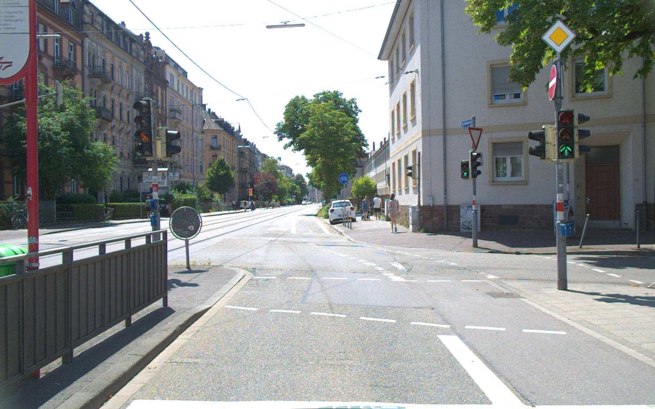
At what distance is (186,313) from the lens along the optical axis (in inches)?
278

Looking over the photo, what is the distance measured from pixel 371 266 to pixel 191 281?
4.49 meters

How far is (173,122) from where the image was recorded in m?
76.6

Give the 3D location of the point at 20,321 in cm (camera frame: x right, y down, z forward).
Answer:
(-223, 82, 393)

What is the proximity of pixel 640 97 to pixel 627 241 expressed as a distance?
6001mm

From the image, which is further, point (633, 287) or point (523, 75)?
point (523, 75)

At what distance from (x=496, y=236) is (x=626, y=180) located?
5.31m

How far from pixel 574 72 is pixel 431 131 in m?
5.85

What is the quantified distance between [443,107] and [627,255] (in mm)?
9927

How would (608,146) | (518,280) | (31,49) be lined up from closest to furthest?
(31,49) < (518,280) < (608,146)

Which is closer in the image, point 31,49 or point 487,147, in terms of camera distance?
point 31,49

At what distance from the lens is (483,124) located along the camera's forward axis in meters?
22.4

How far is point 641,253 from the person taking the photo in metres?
15.3

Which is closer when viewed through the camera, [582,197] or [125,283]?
[125,283]

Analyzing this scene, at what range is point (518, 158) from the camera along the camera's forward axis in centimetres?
2243

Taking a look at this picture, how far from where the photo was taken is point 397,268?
1270 cm

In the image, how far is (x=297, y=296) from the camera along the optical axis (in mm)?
8965

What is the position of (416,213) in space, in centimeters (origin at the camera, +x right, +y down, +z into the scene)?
(362, 52, 2381)

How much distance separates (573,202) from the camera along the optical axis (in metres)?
19.0

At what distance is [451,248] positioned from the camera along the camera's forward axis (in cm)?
1824

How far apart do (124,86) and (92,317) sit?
60104 mm

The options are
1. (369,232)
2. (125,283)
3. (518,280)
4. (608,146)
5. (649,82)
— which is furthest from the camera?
(369,232)

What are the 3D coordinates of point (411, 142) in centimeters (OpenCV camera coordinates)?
(375, -267, 2620)
